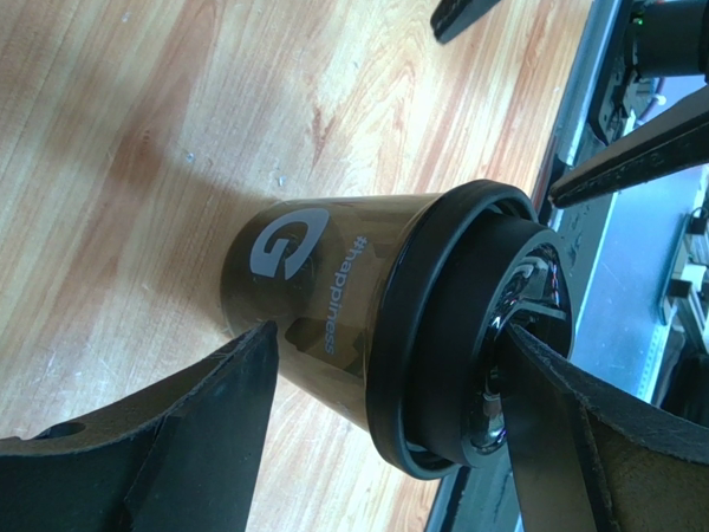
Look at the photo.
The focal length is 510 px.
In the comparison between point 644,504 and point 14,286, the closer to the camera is point 644,504.
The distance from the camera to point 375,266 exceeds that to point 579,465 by 0.052 meters.
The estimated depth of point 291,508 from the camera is 0.244 meters.
